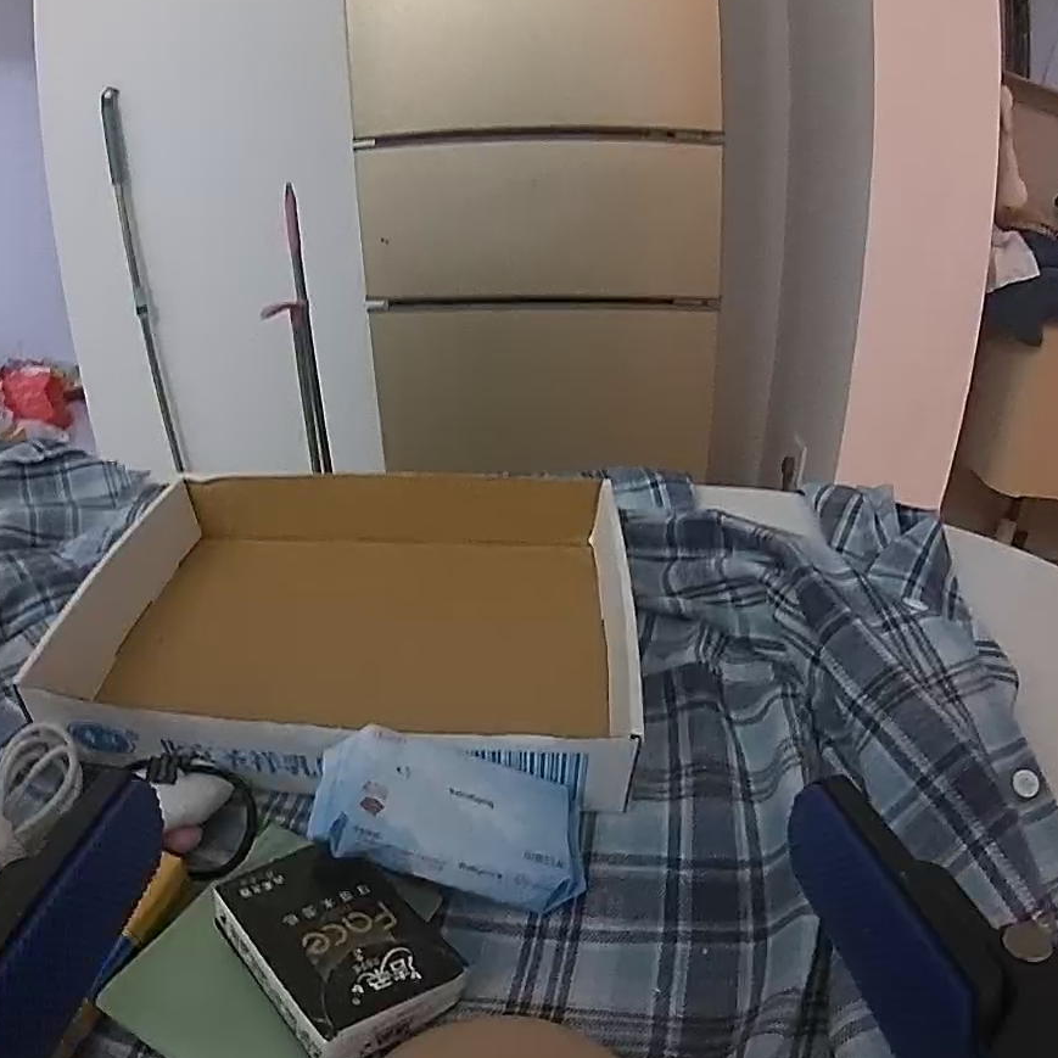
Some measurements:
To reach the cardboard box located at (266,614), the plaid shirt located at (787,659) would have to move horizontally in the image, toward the left.
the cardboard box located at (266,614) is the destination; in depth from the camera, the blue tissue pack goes farther
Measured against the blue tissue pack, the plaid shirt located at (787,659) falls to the right in the image.
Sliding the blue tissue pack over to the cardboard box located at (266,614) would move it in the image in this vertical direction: up.
